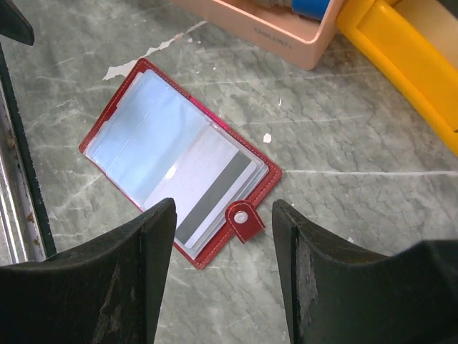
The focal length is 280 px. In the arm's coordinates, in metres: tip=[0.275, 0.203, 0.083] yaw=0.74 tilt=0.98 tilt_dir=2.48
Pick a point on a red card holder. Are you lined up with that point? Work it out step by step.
Red card holder: pixel (247, 227)
Spot straight below the gripper: (253, 198)
Offset right in the picture ≈ -0.003 m
Offset up in the picture ≈ -0.021 m
Picture right, in the arm's axes = (cos(yaw), sin(yaw)) = (cos(0.74), sin(0.74)) = (0.738, 0.674)
Picture up, in the arm's axes = (-sin(yaw), cos(yaw)) = (-0.674, 0.738)
Move = offset right × picture right + offset up × picture up = -0.003 × (0.738, 0.674) + (-0.021) × (-0.674, 0.738) = (0.012, -0.018) m
New position = tip + move = (0.275, 0.203) + (0.012, -0.018) = (0.287, 0.185) m
Distance to move = √(0.012² + (-0.018)²) = 0.022 m
Lined up (within 0.02 m)? 0.022 ≥ 0.02, so no
